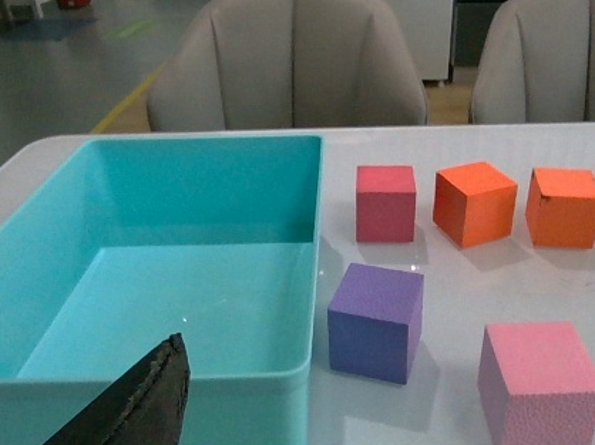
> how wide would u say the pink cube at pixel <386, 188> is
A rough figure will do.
~57 mm
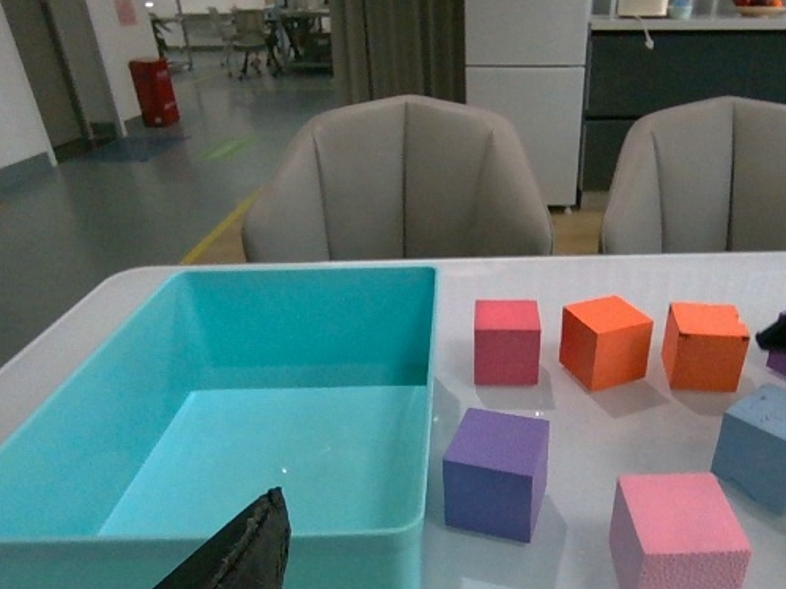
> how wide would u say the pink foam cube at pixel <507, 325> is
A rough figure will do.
~57 mm
